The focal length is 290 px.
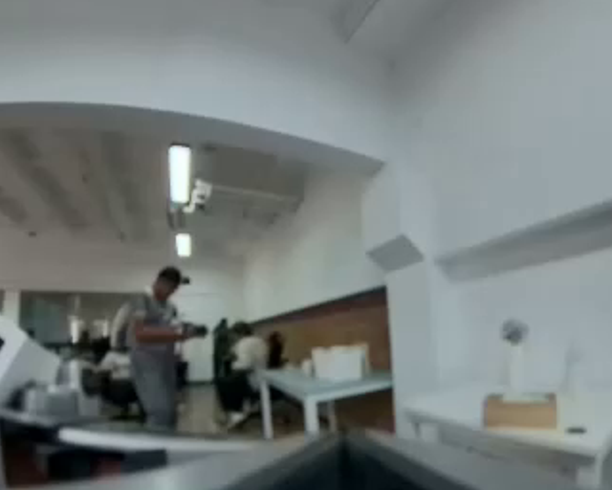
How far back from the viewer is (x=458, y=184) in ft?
4.655

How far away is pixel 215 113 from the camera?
1391 millimetres

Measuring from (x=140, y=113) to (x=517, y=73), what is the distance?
5.913ft

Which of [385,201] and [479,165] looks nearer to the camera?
[479,165]

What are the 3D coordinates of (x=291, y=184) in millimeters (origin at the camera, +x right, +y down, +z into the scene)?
(-197, -815, 3933)

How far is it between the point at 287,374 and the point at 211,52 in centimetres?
225.3

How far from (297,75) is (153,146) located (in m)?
2.652

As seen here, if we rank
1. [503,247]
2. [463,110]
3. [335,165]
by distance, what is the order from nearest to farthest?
[503,247] < [463,110] < [335,165]

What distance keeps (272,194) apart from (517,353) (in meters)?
3.207

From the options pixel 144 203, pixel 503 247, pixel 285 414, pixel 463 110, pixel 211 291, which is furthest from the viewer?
pixel 211 291

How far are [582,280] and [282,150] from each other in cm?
163.5

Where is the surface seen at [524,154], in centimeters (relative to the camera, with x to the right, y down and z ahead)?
(94.4, -44.0, 106.1)

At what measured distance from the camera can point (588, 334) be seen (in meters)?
0.804

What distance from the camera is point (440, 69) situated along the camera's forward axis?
5.275 ft

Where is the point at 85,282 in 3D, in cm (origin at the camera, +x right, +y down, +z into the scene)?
(-491.4, 65.1, 566.0)

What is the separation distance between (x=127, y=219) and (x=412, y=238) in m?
5.690

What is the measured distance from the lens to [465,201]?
4.442 ft

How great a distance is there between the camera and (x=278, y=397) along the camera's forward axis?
332.2 cm

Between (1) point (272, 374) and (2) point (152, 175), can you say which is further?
(2) point (152, 175)

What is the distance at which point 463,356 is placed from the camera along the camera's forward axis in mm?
1384

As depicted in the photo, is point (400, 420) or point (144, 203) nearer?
point (400, 420)

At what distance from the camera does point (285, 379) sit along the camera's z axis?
1.952 metres

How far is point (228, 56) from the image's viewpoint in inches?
60.50
